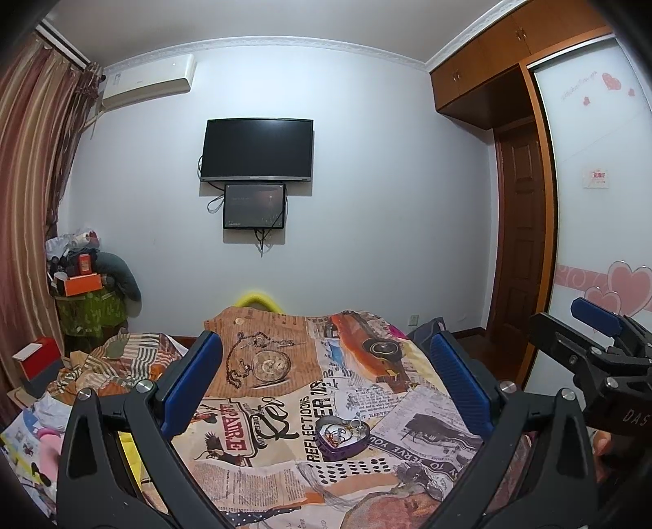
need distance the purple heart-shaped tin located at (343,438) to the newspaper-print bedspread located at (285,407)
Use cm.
Around 19.1 centimeters
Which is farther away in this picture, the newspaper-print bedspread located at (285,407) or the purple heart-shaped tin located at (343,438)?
The newspaper-print bedspread
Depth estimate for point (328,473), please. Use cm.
Around 29.2 centimeters
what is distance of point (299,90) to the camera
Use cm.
Around 150.5 centimeters
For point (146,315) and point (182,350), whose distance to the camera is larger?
Point (146,315)
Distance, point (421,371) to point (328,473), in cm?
Around 59.3 centimeters
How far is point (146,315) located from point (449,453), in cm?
Around 193.1 centimeters
